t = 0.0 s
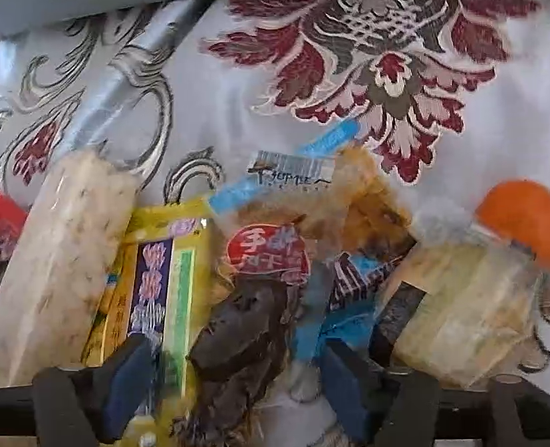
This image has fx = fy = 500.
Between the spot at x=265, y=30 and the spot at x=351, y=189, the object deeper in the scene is the spot at x=265, y=30.
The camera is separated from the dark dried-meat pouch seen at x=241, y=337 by 14.1 cm.
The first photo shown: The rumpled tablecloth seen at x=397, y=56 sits 20.4 cm from the camera.
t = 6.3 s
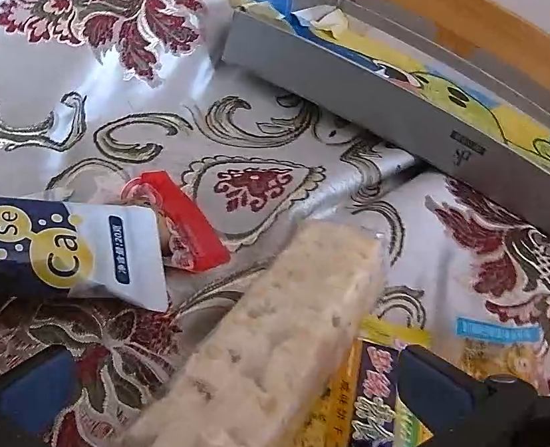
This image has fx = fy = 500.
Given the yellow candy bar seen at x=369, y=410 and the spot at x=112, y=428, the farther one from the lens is the yellow candy bar seen at x=369, y=410.
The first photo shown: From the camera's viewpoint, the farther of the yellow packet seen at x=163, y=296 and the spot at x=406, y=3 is the spot at x=406, y=3.
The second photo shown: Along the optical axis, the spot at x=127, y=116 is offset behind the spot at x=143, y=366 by 11.0 cm.
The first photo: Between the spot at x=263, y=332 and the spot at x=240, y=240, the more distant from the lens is the spot at x=240, y=240.
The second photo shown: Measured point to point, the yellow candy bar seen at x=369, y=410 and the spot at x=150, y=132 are 19.1 cm apart.
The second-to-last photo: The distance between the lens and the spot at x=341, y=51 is 21.4 cm.
